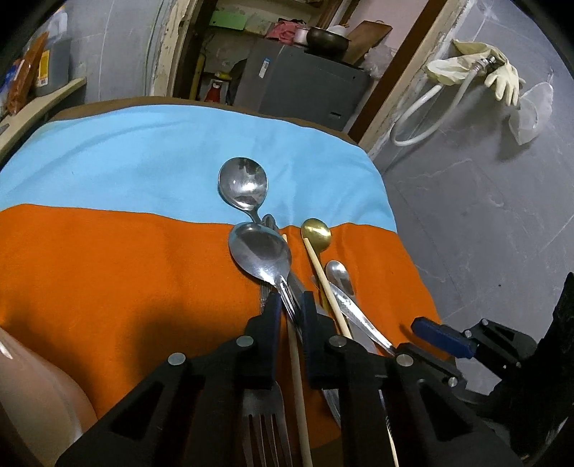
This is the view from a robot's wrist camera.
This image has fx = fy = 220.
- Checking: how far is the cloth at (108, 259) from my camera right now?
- I'd say 0.100 metres.
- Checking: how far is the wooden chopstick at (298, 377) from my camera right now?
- I'd say 0.105 metres.
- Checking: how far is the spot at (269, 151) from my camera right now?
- I'd say 0.209 metres.
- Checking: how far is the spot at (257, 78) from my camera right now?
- I'd say 0.826 metres.
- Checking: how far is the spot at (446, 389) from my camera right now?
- I'd say 0.047 metres.
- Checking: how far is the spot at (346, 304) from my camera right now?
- I'd say 0.151 metres.
